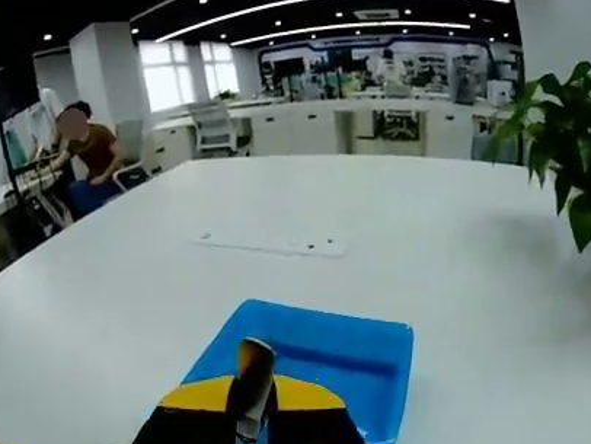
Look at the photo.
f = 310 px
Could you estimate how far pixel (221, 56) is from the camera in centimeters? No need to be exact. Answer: Roughly 520 centimeters.
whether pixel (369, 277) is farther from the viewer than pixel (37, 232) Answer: No.
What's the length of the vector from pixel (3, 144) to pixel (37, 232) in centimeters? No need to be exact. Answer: Roughly 86 centimeters.
